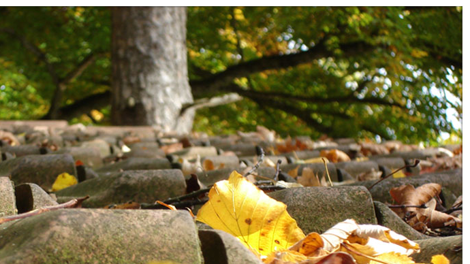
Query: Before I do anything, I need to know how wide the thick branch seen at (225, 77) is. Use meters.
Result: 0.1 metres.
